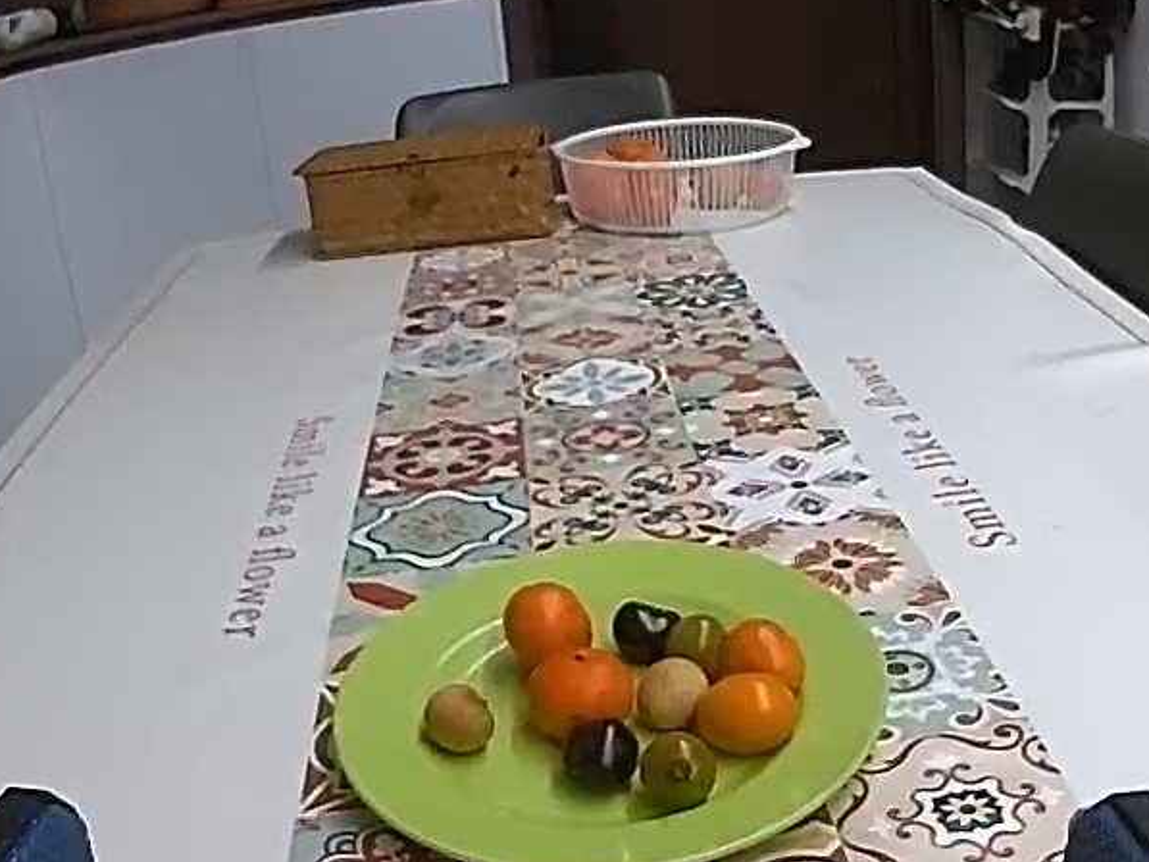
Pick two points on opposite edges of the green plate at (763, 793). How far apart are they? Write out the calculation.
Real size ~ 22.0 cm
Edges: (330, 733), (888, 685)
Size in pixels = sqrt((888 - 330)**2 + (733 - 685)**2) = 560 px
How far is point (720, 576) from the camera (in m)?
0.539
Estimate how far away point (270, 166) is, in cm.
208.3
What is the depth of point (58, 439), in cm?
82.6
